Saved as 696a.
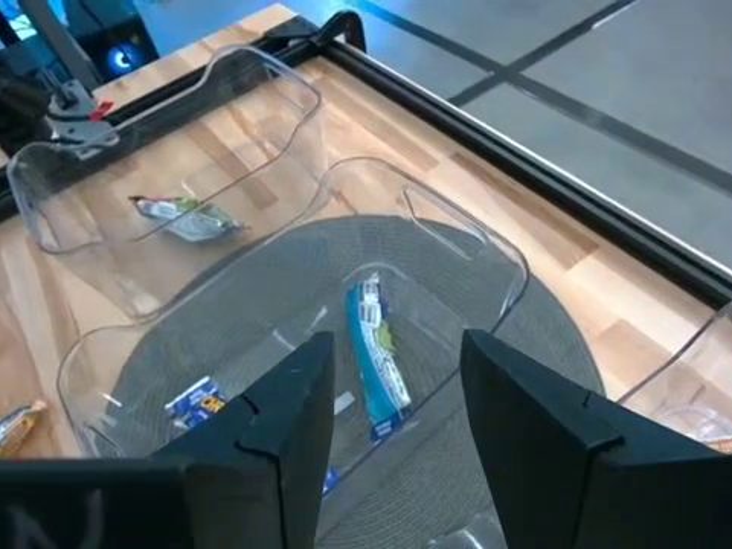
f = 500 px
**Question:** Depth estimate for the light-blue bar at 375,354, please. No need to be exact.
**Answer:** Seen from the camera, the light-blue bar at 375,354 lies at a depth of 35 centimetres.

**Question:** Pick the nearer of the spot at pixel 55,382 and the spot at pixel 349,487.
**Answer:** Checking the spot at pixel 55,382 against the spot at pixel 349,487, the one with less depth is the spot at pixel 349,487.

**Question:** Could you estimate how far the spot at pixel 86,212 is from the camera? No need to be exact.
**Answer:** The spot at pixel 86,212 sits 54 centimetres from the camera.

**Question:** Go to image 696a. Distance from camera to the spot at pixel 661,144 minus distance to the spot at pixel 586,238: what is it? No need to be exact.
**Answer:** The camera's distance to the spot at pixel 661,144 is greater than its distance to the spot at pixel 586,238 by 123 centimetres.

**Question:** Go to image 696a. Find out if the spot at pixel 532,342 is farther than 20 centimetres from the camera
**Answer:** yes

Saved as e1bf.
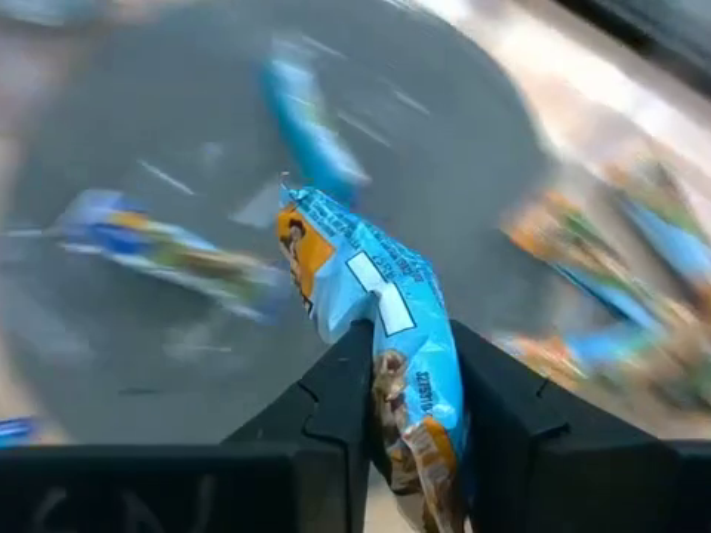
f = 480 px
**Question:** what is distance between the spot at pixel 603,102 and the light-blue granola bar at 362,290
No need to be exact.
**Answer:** The real-world distance between the spot at pixel 603,102 and the light-blue granola bar at 362,290 is approximately 31 centimetres.

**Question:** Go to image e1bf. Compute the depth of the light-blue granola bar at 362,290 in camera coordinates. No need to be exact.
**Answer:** The estimated depth of the light-blue granola bar at 362,290 from the camera is 12 centimetres.

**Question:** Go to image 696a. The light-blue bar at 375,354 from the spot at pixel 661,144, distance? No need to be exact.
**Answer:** Straight-line distance, the light-blue bar at 375,354 to the spot at pixel 661,144: 171 centimetres.

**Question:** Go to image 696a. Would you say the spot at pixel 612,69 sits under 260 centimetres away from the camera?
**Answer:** yes

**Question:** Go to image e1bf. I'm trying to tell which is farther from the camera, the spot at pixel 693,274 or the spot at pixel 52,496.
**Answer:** Of the spot at pixel 693,274 and the spot at pixel 52,496, the more distant from the viewpoint is the spot at pixel 693,274.

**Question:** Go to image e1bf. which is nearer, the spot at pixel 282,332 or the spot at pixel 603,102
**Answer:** Looking at the spot at pixel 282,332 and the spot at pixel 603,102, the camera sits closer to the spot at pixel 282,332.

